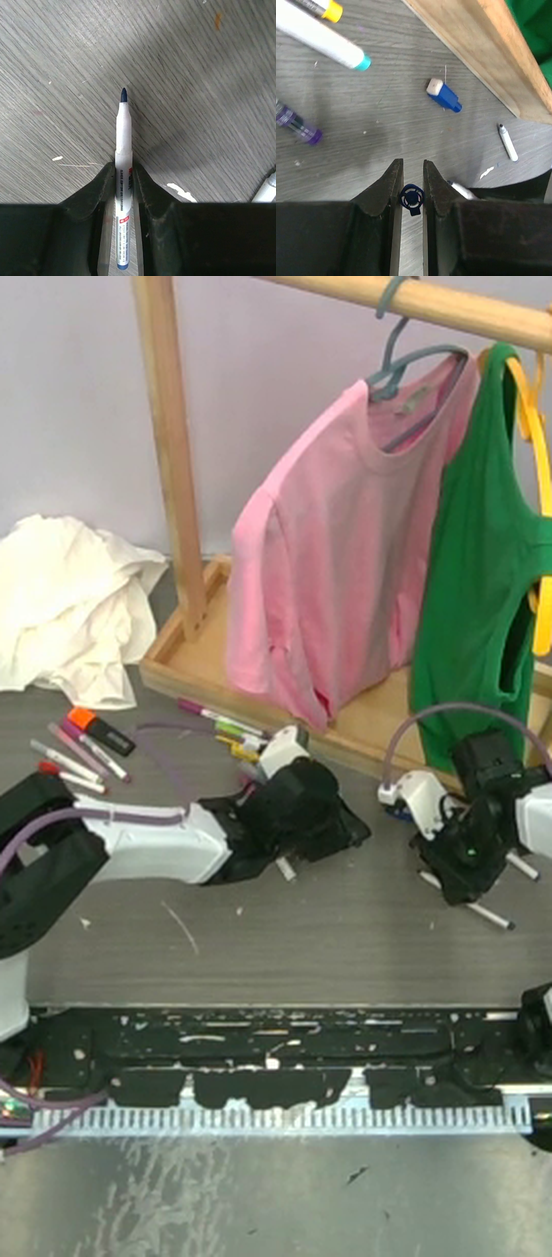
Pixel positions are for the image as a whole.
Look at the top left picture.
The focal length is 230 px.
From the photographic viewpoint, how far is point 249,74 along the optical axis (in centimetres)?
11.1

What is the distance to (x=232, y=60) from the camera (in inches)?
4.26

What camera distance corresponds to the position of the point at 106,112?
0.129 m

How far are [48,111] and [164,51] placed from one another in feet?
0.245

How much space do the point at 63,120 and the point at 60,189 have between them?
63mm

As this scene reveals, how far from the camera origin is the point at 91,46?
0.110 m

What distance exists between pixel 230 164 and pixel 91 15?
11.4 centimetres

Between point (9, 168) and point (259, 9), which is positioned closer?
point (259, 9)

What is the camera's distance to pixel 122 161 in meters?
0.128

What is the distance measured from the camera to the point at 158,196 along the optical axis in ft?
0.291

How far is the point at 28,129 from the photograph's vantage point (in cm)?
14.1

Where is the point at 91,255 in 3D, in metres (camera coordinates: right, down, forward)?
(-0.013, 0.033, 0.062)

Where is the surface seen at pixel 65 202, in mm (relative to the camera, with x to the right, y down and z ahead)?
(-27, 24, 82)

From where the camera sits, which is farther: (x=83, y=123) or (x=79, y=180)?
(x=79, y=180)

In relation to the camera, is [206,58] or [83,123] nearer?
[206,58]

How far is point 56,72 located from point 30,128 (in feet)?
0.144

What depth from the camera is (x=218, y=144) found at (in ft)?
0.442

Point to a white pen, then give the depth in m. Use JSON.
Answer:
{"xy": [122, 138], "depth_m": 0.125}
